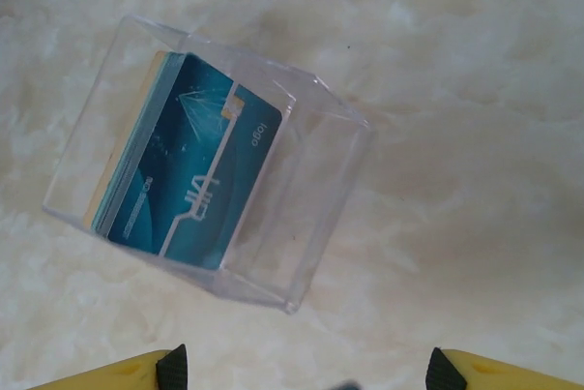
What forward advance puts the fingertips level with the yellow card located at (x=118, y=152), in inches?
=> 3.6
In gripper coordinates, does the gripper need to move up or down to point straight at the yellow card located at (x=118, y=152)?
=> up
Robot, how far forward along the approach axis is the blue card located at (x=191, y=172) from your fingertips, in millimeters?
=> 93
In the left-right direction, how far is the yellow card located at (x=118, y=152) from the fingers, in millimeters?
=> 80 to the left
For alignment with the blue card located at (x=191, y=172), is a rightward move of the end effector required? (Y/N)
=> N.
